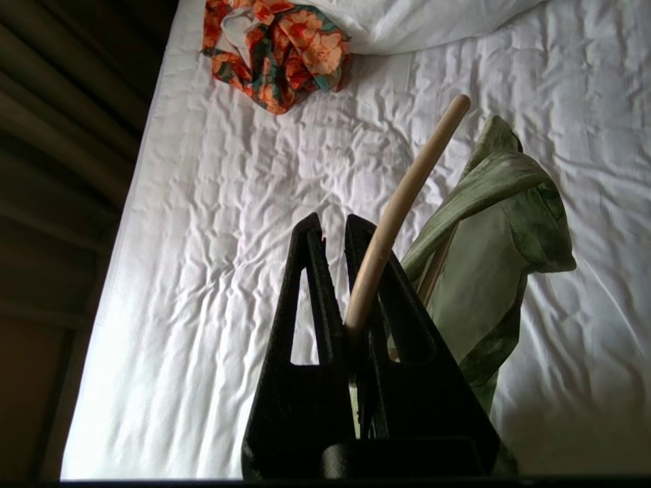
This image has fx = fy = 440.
Please compute the straight-line distance between the surface at x=609, y=308 and the surface at x=355, y=24.
A: 111.5 centimetres
B: 70.3 centimetres
C: 44.4 centimetres
Answer: B
Find the depth of the surface at x=188, y=203.
A: 206.9 centimetres
B: 100.0 centimetres
Answer: B
What is the true 3D distance from the surface at x=166, y=285 to the surface at x=188, y=203?
A: 110.3 centimetres
B: 61.9 centimetres
C: 34.8 centimetres
D: 19.5 centimetres
Answer: D
Out of the surface at x=79, y=280 and the surface at x=355, y=24, which is closer in?
A: the surface at x=355, y=24
B: the surface at x=79, y=280
Answer: A
Could you estimate how much farther the surface at x=148, y=142 is from the camera than the surface at x=166, y=285?
A: 10.7 centimetres
B: 15.7 centimetres
Answer: B
The surface at x=609, y=308 is how far from the camera?
A: 222.5 centimetres
B: 122.8 centimetres
C: 67.8 centimetres
Answer: C
